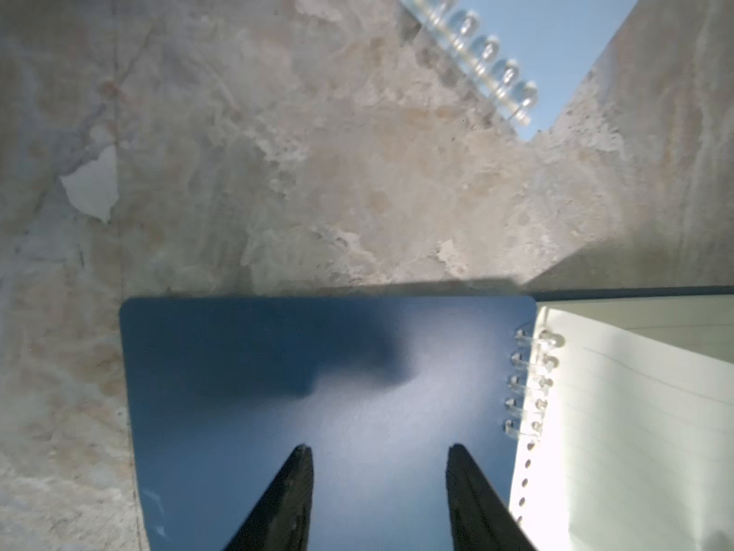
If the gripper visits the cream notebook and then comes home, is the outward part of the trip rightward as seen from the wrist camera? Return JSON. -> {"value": "yes"}
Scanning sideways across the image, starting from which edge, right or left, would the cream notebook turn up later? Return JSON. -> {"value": "left"}
